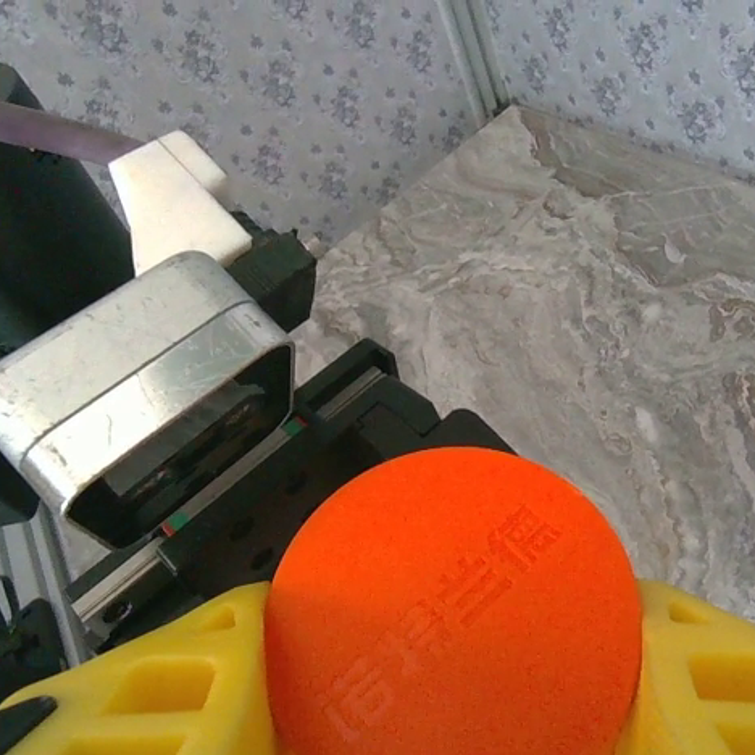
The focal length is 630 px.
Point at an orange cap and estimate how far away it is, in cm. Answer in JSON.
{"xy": [452, 612], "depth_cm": 7.7}
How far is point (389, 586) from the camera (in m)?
0.08
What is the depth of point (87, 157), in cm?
11.9
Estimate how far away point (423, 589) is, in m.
0.08
